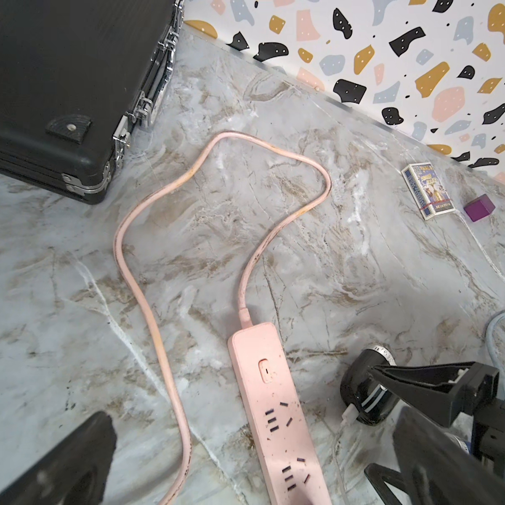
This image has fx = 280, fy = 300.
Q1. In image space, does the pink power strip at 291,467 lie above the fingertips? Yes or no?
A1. no

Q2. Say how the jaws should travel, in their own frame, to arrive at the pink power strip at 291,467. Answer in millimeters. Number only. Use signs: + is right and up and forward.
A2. (30, -153, 72)

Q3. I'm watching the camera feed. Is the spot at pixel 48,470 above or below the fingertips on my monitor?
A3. below

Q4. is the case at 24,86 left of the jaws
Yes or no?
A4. yes

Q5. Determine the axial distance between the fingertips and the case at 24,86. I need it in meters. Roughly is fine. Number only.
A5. 0.18

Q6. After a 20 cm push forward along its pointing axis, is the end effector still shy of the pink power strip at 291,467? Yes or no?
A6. no

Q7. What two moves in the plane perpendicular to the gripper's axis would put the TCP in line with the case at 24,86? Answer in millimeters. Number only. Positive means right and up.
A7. (-172, 103)

